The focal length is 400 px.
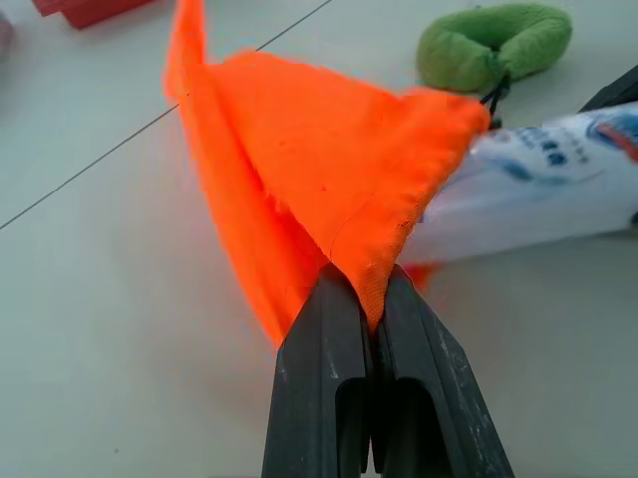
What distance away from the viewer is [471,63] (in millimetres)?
201

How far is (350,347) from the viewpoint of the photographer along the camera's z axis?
0.066 m

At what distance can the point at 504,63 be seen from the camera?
0.645 feet

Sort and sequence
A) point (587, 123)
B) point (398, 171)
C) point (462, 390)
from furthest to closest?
point (587, 123), point (398, 171), point (462, 390)

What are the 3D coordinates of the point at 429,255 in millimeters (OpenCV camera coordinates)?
(37, 5, 132)

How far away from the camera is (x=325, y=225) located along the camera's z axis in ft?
0.303

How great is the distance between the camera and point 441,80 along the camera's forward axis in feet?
0.698

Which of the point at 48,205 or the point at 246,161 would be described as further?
the point at 48,205

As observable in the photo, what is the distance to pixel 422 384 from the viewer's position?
0.060 metres

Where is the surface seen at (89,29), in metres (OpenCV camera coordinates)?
(-0.219, -0.201, 0.369)

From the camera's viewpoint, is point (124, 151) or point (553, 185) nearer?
point (553, 185)

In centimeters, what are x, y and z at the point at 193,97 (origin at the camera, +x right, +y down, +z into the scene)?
(-5.3, -6.1, 16.6)

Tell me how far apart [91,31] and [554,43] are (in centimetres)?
38.6

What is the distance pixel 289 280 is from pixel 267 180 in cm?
3.3

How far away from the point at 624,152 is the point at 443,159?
6.9 cm

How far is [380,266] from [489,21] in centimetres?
20.3

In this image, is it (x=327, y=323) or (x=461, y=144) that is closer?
(x=327, y=323)

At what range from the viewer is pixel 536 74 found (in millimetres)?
219

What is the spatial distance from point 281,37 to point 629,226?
0.255m

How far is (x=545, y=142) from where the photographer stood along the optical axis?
5.19 inches

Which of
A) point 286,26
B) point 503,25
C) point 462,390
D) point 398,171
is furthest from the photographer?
point 286,26

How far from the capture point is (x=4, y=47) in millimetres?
367

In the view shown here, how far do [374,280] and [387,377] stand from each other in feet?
0.060
